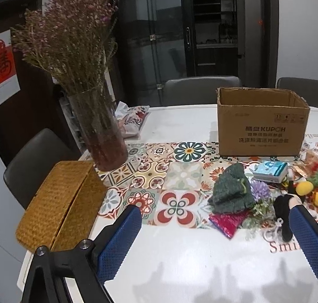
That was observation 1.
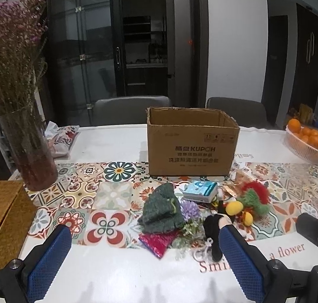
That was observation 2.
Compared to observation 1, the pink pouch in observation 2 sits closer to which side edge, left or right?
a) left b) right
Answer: a
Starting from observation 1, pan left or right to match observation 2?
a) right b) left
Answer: a
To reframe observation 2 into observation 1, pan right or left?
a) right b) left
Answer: b
